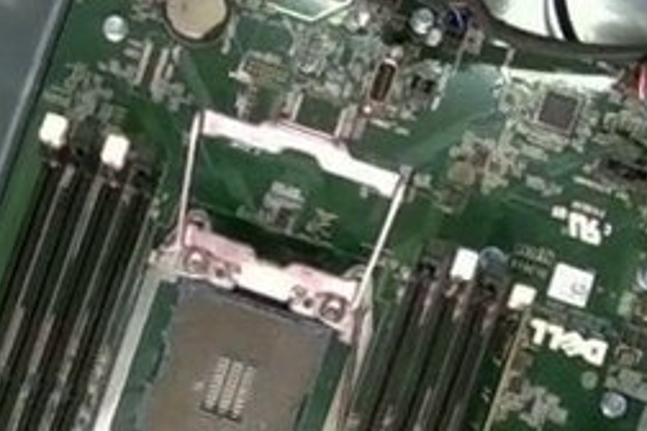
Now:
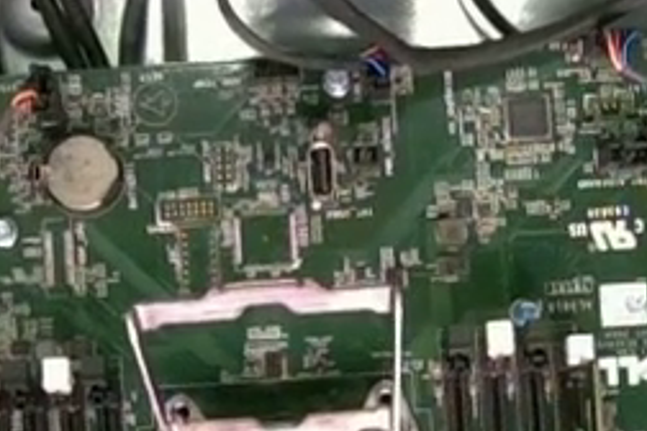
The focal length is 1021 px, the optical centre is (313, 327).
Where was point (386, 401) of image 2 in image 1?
[357, 280]
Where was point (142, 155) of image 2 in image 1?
[249, 14]
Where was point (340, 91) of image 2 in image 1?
[422, 28]
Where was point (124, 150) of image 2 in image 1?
[236, 4]
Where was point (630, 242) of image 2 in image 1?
[595, 239]
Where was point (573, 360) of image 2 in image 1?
[513, 303]
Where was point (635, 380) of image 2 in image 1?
[554, 346]
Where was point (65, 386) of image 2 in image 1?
[118, 162]
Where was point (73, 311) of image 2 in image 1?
[144, 112]
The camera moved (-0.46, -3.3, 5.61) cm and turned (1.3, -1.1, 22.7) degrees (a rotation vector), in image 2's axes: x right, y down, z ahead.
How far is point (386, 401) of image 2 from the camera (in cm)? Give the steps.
Match in image 1: (357, 280)
Lens distortion: small
With the camera's turn undone = (357, 280) rotated by (-1.3, 1.1, -22.7) degrees = (359, 285)
Shift in y = 285 - 401 = -116 px
Pixels from centre = 285 - 327 = -42 px
Depth = (focal length · move down - pixels from centre · move ahead) / shift = (1021 · (-3.3) - (-42) · 5.61) / (-116) = (-3369.3 - (-235.62)) / (-116) = -3133.68 / (-116) = 27.0 cm
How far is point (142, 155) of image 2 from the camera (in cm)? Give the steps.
Match in image 1: (249, 14)
Lens distortion: small
With the camera's turn undone = (249, 14) rotated by (-1.3, 1.1, -22.7) degrees = (158, 84)
Shift in y = 84 - 155 = -71 px
Pixels from centre = 84 - 327 = -243 px
Depth = (focal length · move down - pixels from centre · move ahead) / shift = (1021 · (-3.3) - (-243) · 5.61) / (-71) = (-3369.3 - (-1363.23)) / (-71) = -2006.07 / (-71) = 28.3 cm
